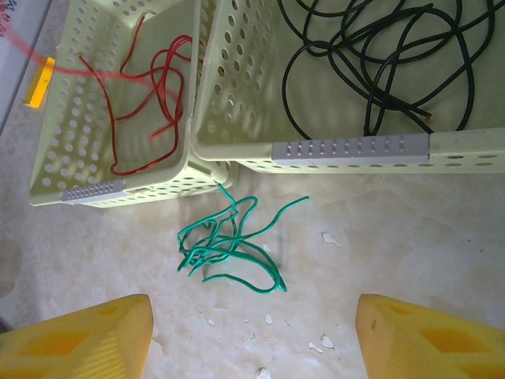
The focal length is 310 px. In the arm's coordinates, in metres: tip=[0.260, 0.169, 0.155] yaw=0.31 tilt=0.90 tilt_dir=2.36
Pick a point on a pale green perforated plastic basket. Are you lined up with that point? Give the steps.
Pale green perforated plastic basket: at (71, 174)
Where the gripper would land if lowered straight down: (359, 300)
Gap right in the picture ≈ -0.287 m
Gap up in the picture ≈ 0.133 m
Picture right, in the arm's axes = (cos(yaw), sin(yaw)) = (cos(0.31), sin(0.31)) = (0.952, 0.305)
Picture up, in the arm's axes = (-sin(yaw), cos(yaw)) = (-0.305, 0.952)
Move = gap right * picture right + gap up * picture up = -0.287 * (0.952, 0.305) + 0.133 * (-0.305, 0.952) = (-0.314, 0.039) m
Goal = tip + move = (0.260, 0.169) + (-0.314, 0.039) = (-0.054, 0.208) m
Length of the move = sqrt((-0.314)^2 + 0.039^2) = 0.316 m
Lined up (within 0.02 m)? 0.316 >= 0.02, so no
